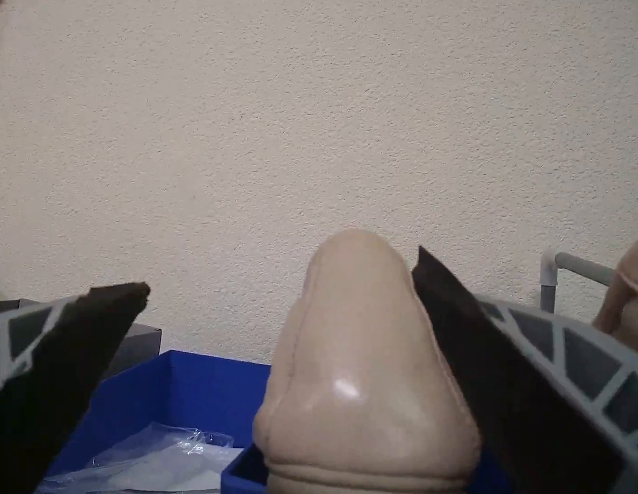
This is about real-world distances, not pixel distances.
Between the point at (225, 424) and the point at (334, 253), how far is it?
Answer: 13.6 inches
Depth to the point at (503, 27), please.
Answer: 16.7 inches
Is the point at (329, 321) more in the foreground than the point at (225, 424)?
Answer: yes
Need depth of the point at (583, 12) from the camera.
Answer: 16.3 inches
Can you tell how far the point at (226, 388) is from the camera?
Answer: 15.7 inches
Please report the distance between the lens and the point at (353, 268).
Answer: 3.9 inches
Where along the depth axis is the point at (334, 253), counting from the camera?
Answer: 4.2 inches
